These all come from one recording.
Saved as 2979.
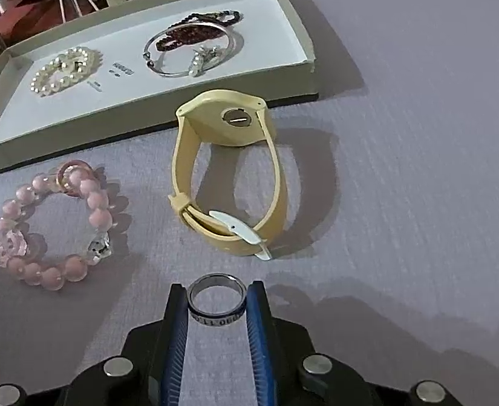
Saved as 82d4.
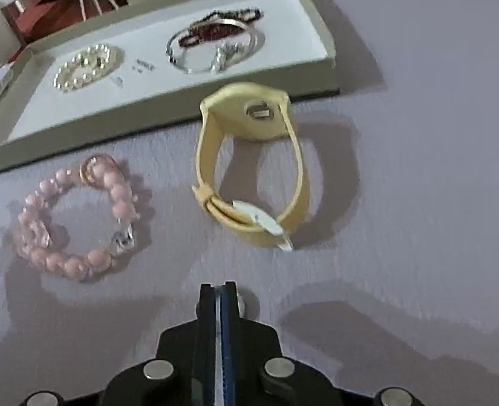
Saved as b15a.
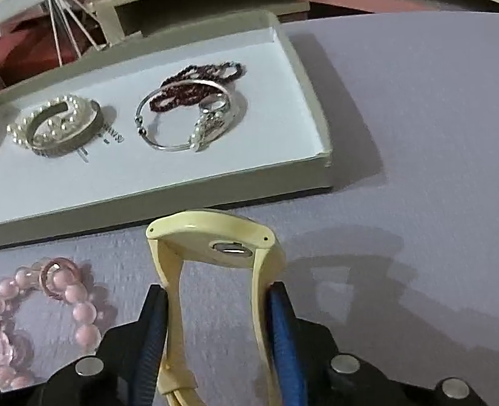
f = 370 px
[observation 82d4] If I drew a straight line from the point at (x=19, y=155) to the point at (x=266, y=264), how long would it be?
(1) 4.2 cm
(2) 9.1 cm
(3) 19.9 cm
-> (3) 19.9 cm
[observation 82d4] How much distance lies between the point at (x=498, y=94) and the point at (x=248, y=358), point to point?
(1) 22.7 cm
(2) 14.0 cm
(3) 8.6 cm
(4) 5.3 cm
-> (1) 22.7 cm
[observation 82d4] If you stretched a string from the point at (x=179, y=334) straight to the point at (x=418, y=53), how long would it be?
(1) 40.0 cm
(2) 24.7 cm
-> (2) 24.7 cm
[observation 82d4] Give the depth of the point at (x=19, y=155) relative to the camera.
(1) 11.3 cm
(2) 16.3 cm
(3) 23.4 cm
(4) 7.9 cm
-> (3) 23.4 cm
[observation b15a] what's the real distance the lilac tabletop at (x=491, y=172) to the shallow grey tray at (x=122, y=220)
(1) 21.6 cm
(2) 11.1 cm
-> (1) 21.6 cm
